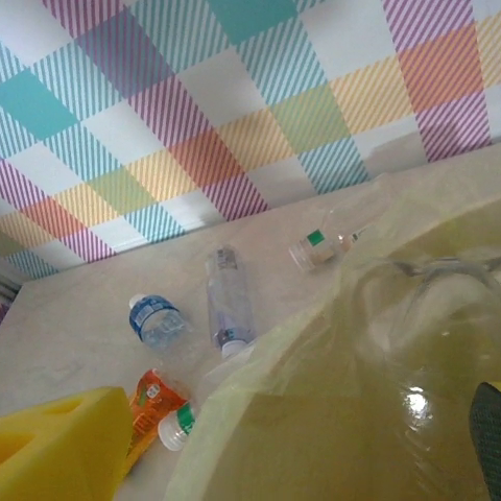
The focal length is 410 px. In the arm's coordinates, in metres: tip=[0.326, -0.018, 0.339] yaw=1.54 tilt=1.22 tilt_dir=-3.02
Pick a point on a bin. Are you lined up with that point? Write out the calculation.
Bin: at (310, 418)
Going straight down, the gripper lands: below the image
Error right in the image ≈ -0.020 m
Error up in the image ≈ 0.018 m
Image right, in the arm's axes = (cos(yaw), sin(yaw)) = (cos(1.54), sin(1.54)) = (0.031, 1.000)
Image up, in the arm's axes = (-sin(yaw), cos(yaw)) = (-1.000, 0.031)
Move = error right × image right + error up × image up = -0.020 × (0.031, 1.000) + 0.018 × (-1.000, 0.031) = (-0.019, -0.019) m
New position = tip + move = (0.326, -0.018) + (-0.019, -0.019) = (0.307, -0.037) m
Distance to move = √((-0.019)² + (-0.019)²) = 0.027 m
Lined up (within 0.02 m)? 0.027 ≥ 0.02, so no
